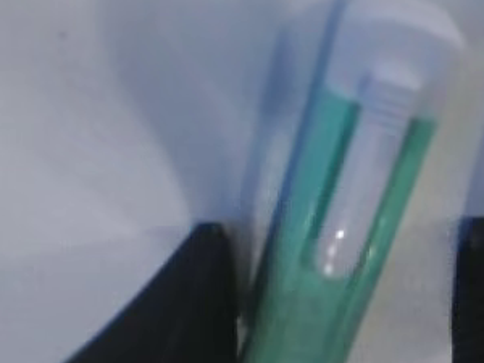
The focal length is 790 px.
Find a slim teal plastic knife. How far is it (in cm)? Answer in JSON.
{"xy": [378, 100], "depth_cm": 9.4}
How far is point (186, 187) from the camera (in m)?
0.12
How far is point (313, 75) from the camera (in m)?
0.11
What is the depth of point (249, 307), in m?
0.12
